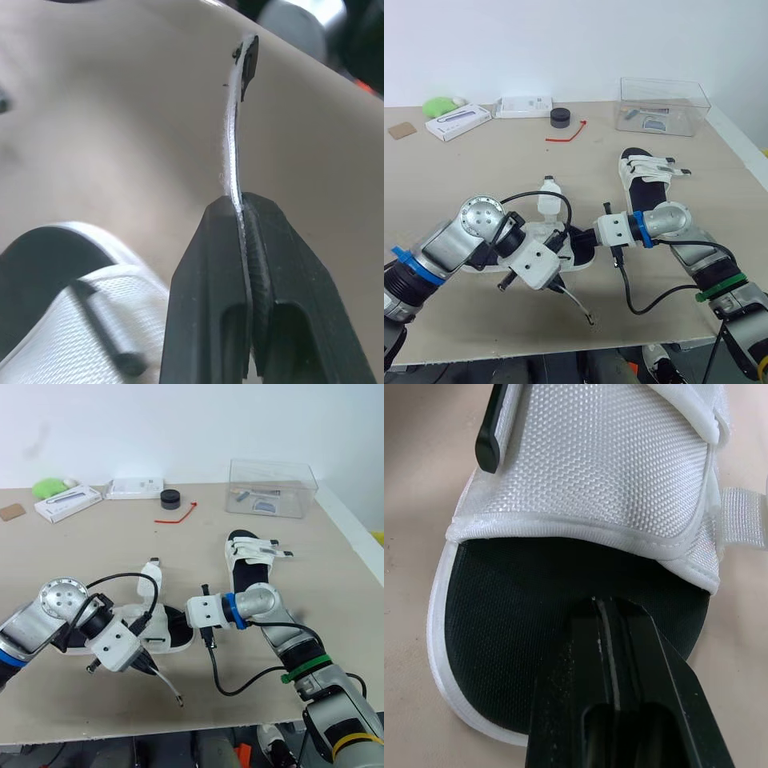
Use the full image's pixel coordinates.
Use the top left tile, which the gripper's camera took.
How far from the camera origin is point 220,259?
64 millimetres

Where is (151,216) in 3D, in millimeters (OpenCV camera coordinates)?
(-20, 12, 160)

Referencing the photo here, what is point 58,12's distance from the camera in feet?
0.743

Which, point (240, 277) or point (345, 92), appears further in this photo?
point (345, 92)

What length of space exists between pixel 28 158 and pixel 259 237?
170 mm

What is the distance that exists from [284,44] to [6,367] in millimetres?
181

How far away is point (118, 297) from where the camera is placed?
112 mm

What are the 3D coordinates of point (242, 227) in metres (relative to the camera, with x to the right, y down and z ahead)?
(0.012, 0.008, 0.075)

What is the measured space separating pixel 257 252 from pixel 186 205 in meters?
0.091

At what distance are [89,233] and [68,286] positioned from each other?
0.140 ft

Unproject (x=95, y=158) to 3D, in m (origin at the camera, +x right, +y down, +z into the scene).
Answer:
(-0.054, -0.019, 0.181)

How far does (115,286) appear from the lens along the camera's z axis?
11.6 cm

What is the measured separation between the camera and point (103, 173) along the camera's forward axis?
177mm

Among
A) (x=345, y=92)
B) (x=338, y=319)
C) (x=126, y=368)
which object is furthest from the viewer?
(x=345, y=92)

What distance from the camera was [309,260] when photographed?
0.065 meters

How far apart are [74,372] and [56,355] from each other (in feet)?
0.033

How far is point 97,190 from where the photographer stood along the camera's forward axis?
17.4 cm

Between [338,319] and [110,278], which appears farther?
[110,278]

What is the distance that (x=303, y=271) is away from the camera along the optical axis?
0.203 feet

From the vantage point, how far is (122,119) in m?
0.183

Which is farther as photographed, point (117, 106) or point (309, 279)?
point (117, 106)

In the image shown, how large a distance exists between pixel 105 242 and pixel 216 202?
0.078 m

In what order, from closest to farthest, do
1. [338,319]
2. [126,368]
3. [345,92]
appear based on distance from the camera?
[338,319], [126,368], [345,92]
